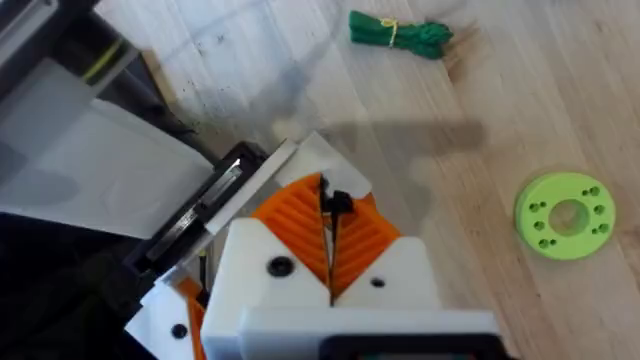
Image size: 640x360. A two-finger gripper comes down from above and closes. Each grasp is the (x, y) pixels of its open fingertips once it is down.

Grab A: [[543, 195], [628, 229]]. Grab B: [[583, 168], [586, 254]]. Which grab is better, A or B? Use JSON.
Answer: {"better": "B", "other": "finger_hits_object"}

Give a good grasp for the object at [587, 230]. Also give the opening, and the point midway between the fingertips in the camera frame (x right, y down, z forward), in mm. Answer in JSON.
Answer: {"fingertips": [[500, 209], [561, 209]], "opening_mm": 59, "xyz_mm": [212, 35, 375]}

